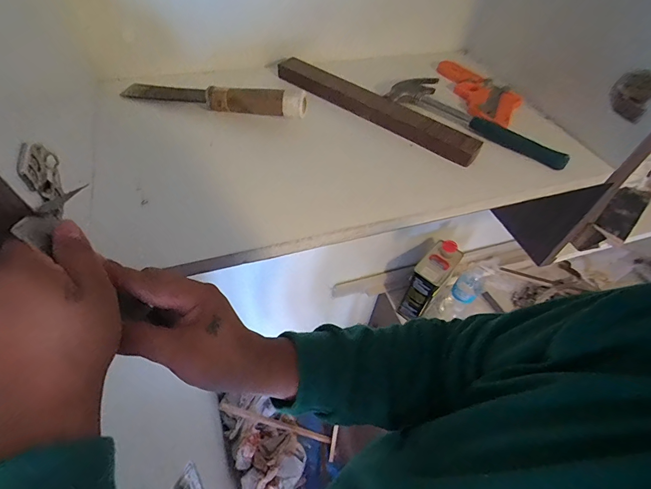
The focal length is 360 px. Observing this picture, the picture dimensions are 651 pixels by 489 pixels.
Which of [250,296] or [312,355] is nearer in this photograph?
[312,355]

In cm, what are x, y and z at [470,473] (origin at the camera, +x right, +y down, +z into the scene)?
(8.7, 13.7, 21.8)

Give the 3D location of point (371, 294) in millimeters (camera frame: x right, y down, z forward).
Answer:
(160, 174, 1255)

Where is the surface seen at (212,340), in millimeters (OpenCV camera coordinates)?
(-83, 71, 269)

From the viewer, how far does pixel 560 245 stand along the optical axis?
62.6 centimetres

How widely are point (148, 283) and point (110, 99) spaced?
324 millimetres

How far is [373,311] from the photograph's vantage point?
131.4 cm

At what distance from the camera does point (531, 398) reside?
0.721 ft

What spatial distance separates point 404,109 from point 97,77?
0.402 m

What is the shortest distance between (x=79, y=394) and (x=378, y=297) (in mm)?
1114

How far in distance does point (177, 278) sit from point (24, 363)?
12.1cm

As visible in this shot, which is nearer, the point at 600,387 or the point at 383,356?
the point at 600,387

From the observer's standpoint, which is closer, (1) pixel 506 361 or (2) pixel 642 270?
(1) pixel 506 361

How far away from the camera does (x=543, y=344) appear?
0.246 meters

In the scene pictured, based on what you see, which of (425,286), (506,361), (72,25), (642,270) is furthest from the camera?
(642,270)

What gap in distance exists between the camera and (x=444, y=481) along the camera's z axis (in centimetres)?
23.2

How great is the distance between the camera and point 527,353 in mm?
254

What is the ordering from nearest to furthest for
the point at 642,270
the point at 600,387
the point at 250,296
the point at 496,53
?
the point at 600,387
the point at 496,53
the point at 250,296
the point at 642,270

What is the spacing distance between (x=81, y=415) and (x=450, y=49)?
2.463 ft

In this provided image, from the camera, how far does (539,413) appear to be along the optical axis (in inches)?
8.24

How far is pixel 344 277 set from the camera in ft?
3.929

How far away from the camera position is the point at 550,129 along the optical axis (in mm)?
487

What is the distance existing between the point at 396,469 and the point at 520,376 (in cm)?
12.1
